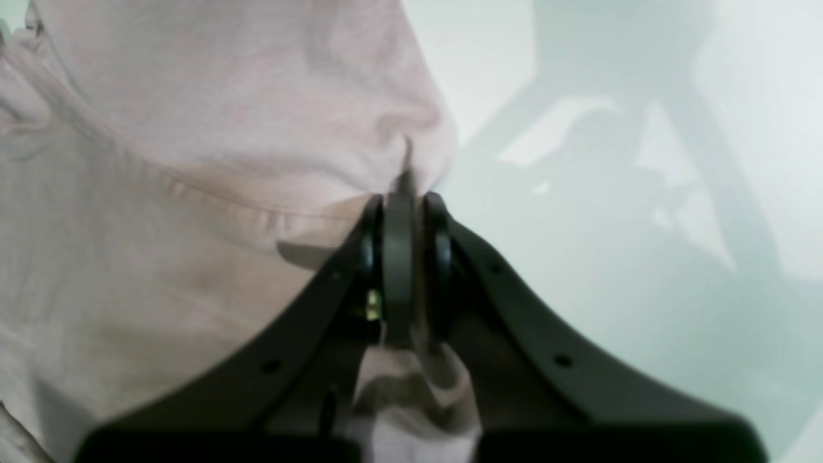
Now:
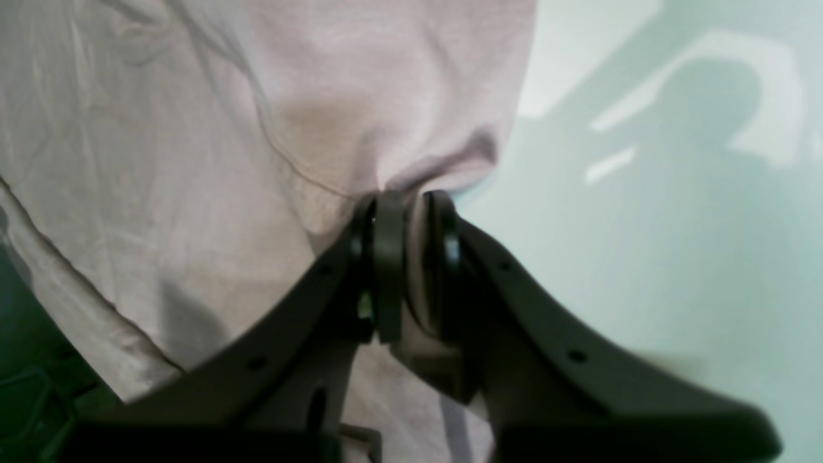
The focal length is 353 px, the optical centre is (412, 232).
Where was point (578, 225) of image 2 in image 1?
hidden
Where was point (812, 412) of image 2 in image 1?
hidden
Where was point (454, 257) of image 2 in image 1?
on the gripper
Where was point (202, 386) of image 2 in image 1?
on the gripper
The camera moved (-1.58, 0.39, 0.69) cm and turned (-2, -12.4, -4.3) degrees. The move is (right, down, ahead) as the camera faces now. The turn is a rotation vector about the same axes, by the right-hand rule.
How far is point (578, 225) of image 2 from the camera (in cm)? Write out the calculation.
In image 1: hidden, so can't triangulate
Estimated depth: about 10.5 cm
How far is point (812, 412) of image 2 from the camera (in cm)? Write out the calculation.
In image 1: hidden, so can't triangulate
Estimated depth: about 8.6 cm
